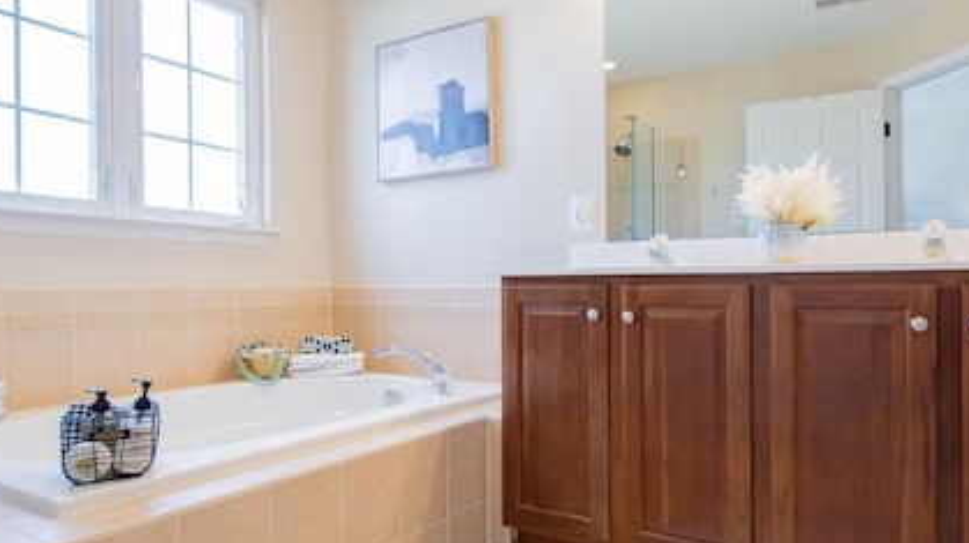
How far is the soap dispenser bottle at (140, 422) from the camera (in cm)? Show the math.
Opposite edges: (148, 378), (130, 478)
Real size: about 20.3 cm
Size in the image = sqrt((148 - 130)^2 + (478 - 378)^2) = 102 px
Focal length: about 640 px
Depth = focal length * real size / size in the image = 640 * 20.3 / 102 = 127.4 cm
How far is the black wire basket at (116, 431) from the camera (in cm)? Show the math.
Opposite edges: (101, 387), (101, 483)
Real size: about 18.8 cm
Size in the image = 483 - 387 = 96 px
Depth = focal length * real size / size in the image = 640 * 18.8 / 96 = 125.3 cm
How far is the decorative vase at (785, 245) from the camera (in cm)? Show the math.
Opposite edges: (758, 235), (806, 235)
Real size: about 13.2 cm
Size in the image = 806 - 758 = 48 px
Depth = focal length * real size / size in the image = 640 * 13.2 / 48 = 176.0 cm
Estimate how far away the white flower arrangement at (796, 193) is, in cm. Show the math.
Opposite edges: (735, 197), (844, 197)
Real size: about 29.8 cm
Size in the image = 844 - 735 = 109 px
Depth = focal length * real size / size in the image = 640 * 29.8 / 109 = 175.0 cm
